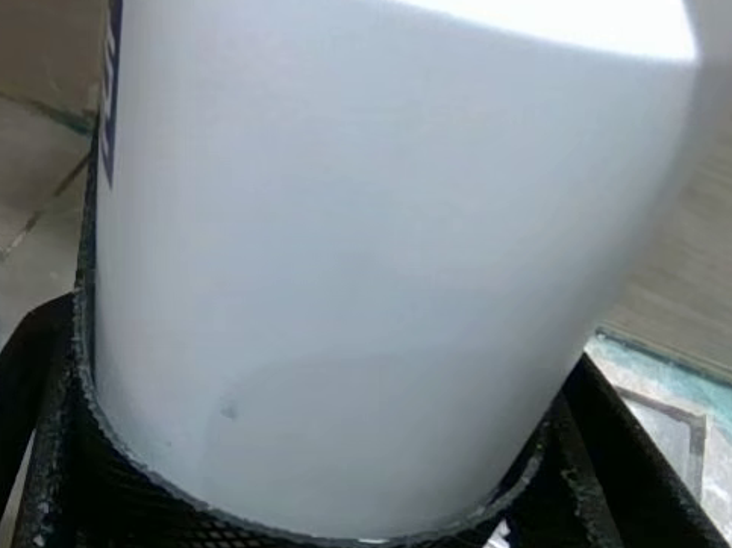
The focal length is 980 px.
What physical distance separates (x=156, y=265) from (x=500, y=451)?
0.035 m

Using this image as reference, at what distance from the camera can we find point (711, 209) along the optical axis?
35.3cm

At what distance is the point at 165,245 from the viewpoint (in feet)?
0.240

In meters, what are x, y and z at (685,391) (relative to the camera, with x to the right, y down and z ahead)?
(0.122, 0.046, 0.400)

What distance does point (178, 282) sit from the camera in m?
0.074

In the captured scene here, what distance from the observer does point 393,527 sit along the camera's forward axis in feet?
0.290

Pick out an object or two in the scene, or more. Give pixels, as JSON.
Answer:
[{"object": "white bottle", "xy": [378, 215]}]

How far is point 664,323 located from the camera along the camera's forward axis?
1.279 ft

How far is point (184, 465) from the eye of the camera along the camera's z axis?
8.5cm

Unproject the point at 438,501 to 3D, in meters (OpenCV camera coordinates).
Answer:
(0.006, 0.021, 0.088)

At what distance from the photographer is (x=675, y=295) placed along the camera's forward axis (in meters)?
0.380

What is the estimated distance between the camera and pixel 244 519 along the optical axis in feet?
0.279
